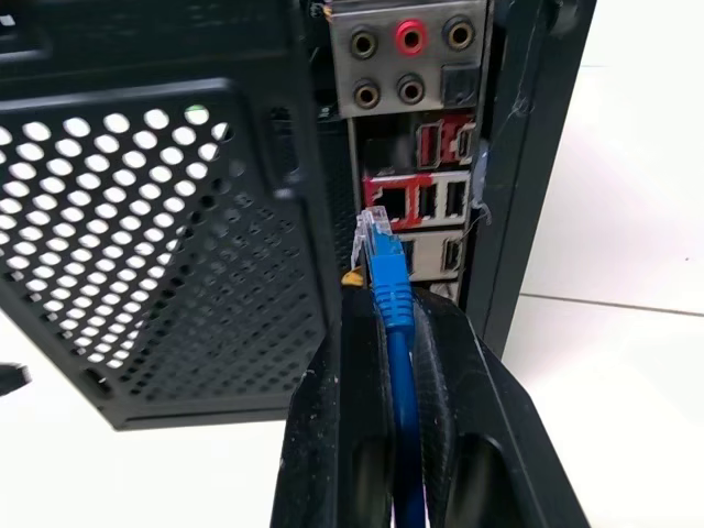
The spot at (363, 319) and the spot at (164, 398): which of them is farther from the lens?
the spot at (164, 398)

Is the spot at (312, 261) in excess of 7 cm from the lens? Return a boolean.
true

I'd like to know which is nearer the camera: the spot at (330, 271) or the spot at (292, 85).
the spot at (292, 85)

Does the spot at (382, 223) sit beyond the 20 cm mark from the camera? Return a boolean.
false

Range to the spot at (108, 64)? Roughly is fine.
10 cm

